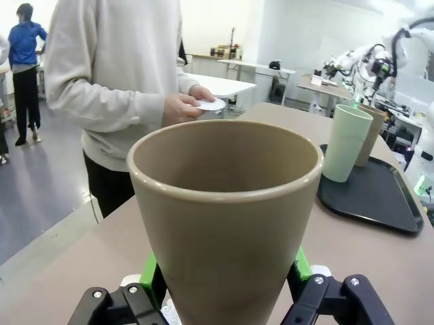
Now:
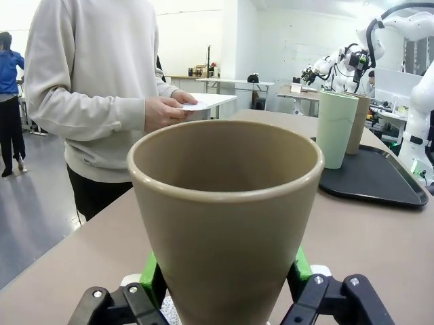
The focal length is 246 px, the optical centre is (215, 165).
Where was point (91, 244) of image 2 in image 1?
[107, 242]
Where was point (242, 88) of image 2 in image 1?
[263, 73]
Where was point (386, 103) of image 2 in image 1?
[404, 106]
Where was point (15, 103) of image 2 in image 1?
[33, 73]
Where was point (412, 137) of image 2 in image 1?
[423, 152]
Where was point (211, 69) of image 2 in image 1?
[234, 50]
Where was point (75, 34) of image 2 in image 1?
[98, 26]
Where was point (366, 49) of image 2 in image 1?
[390, 56]
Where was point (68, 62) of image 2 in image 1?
[90, 53]
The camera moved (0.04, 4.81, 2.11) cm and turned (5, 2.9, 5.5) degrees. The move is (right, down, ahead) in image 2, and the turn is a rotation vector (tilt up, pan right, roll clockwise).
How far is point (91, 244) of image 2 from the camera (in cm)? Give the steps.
In image 1: (107, 242)
Lens distortion: too large to triangulate
Depth ≈ 26.1 cm
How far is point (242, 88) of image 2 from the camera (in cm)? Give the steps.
In image 1: (263, 73)
Lens distortion: too large to triangulate
Depth ≈ 396.7 cm
